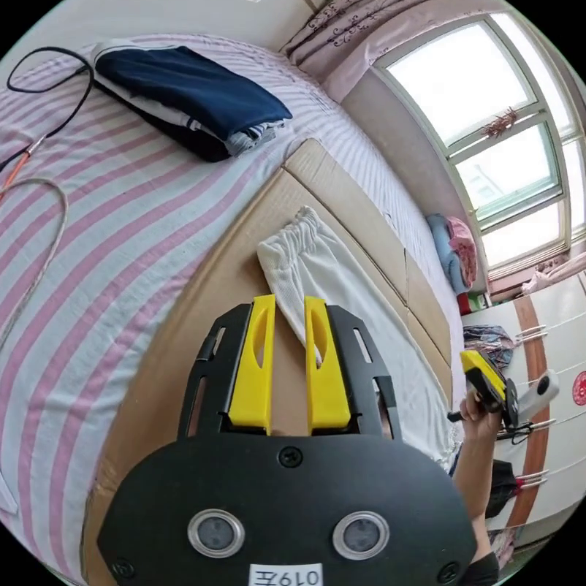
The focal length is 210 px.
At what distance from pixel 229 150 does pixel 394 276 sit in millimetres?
637

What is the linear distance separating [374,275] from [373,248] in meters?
0.11

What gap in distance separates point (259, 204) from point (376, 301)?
1.251 ft

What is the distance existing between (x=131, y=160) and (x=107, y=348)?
0.27 metres

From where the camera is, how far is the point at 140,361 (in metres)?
0.17

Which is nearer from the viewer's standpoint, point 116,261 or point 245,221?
point 116,261

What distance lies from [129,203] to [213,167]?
176 mm

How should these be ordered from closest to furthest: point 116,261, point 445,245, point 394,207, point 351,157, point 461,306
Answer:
point 116,261, point 351,157, point 394,207, point 445,245, point 461,306

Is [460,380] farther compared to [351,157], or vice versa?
[460,380]

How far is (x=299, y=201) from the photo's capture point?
42.8 cm

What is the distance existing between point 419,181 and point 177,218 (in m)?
2.46

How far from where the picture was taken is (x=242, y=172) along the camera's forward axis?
36.9 cm

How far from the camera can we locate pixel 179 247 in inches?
9.44

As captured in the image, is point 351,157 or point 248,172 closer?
point 248,172

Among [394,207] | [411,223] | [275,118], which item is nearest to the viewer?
[275,118]

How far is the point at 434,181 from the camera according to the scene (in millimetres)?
1763

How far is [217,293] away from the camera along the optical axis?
247 millimetres

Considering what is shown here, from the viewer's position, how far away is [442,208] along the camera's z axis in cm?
194.3

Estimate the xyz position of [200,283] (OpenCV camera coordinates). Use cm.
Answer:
(-11.3, -1.2, 23.7)

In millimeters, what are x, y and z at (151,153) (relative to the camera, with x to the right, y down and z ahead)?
(-223, -228, 237)

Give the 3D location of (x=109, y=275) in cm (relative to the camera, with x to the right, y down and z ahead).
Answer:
(-20.4, -2.2, 17.2)

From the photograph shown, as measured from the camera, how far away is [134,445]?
0.13 m

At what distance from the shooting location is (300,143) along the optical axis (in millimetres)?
579
